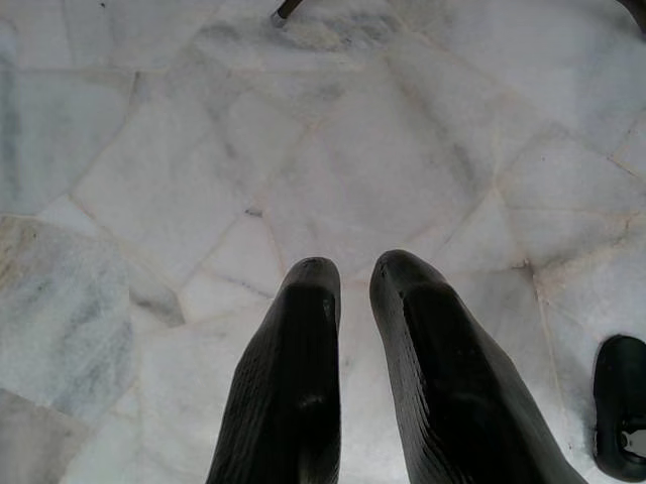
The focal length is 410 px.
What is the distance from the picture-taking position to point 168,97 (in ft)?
2.735

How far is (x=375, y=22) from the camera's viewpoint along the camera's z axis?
761 mm

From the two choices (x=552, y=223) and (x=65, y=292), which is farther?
(x=65, y=292)

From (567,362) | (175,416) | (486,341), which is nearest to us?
(486,341)

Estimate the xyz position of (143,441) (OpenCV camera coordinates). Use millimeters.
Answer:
(-329, 353, 733)

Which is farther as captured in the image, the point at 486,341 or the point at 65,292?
the point at 65,292

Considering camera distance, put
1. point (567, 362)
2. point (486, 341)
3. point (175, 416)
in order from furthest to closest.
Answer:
point (175, 416) → point (567, 362) → point (486, 341)

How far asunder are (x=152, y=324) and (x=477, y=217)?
0.609 meters

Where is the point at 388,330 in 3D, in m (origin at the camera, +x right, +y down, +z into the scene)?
(0.012, 0.017, 0.083)

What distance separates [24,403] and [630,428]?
103.3 cm

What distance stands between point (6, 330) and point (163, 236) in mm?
376

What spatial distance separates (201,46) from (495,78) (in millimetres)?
577

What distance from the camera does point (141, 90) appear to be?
848mm

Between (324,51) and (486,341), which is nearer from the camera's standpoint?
(486,341)

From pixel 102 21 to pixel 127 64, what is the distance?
123mm

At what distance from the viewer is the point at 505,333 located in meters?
0.644

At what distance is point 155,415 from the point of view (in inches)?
28.93

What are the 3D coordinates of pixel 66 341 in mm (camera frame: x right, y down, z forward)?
(-503, 186, 785)

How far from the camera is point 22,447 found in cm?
77.2

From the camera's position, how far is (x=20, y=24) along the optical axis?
0.911m

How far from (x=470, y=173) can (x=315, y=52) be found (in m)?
0.371

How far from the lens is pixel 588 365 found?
24.27 inches

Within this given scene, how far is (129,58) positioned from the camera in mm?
862
